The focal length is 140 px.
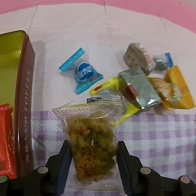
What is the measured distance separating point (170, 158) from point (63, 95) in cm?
19.1

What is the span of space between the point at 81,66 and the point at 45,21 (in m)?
0.15

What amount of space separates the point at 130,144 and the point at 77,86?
0.363ft

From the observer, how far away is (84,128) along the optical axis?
0.344 feet

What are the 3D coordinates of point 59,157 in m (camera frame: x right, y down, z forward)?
(-0.027, 0.041, 0.088)

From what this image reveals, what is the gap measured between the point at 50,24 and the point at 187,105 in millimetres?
275

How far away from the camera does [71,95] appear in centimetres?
19.2

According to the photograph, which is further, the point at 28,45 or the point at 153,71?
the point at 153,71

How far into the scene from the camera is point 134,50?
19.3 cm

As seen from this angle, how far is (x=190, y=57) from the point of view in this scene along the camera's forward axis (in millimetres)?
256

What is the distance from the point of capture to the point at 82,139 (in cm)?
10.3

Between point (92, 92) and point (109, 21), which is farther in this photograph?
point (109, 21)

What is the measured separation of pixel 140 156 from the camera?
17.7cm

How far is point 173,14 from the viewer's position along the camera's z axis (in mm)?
304

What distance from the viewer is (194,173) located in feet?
0.58

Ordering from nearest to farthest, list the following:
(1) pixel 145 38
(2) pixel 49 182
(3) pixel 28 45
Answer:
(2) pixel 49 182 → (3) pixel 28 45 → (1) pixel 145 38

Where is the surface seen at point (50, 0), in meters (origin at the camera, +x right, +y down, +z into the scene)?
(-0.112, -0.243, 0.261)
